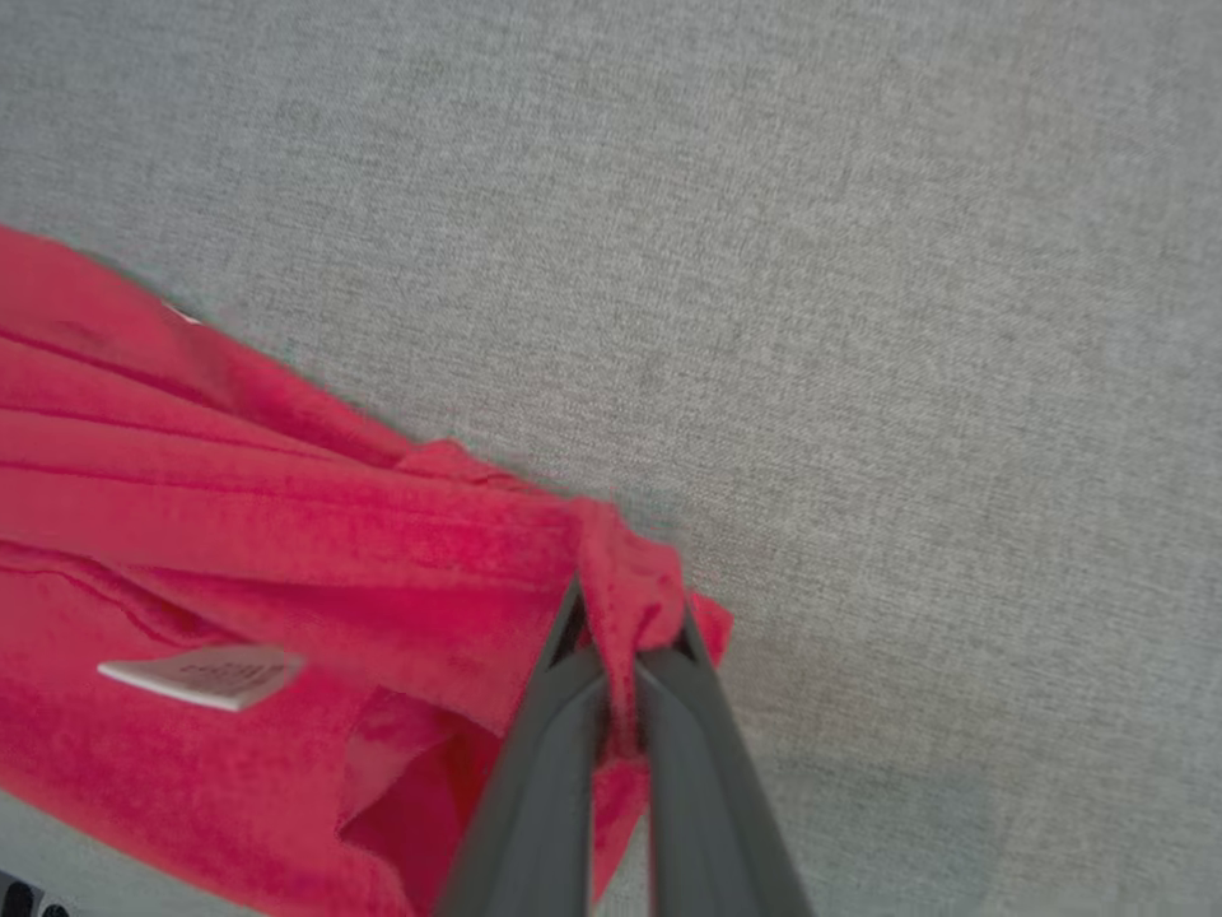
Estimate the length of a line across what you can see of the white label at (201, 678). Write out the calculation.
Physical span ≈ 4.3 cm
Edges: (110, 678), (295, 678)
Span in pixels = 295 - 110 = 185 px
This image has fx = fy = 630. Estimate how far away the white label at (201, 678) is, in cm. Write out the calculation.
Distance = focal length × physical span / span in pixels = 630 × 4.3 / 185 = 14.6 cm
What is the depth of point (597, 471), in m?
0.139
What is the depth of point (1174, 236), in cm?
13.5
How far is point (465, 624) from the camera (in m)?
0.128
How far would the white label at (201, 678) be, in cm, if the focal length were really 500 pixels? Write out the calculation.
Distance = focal length × physical span / span in pixels = 500 × 4.3 / 185 = 11.6 cm
